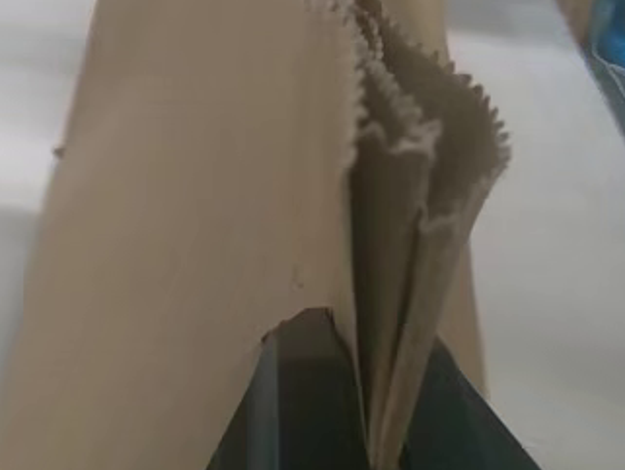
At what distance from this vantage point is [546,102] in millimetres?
373

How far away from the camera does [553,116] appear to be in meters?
0.36

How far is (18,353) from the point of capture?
0.21m

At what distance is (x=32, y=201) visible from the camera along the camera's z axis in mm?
276

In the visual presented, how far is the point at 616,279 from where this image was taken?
27.3 cm

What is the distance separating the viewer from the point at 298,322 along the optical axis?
78 mm

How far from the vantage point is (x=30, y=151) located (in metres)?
0.30

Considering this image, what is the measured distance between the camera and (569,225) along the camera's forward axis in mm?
297
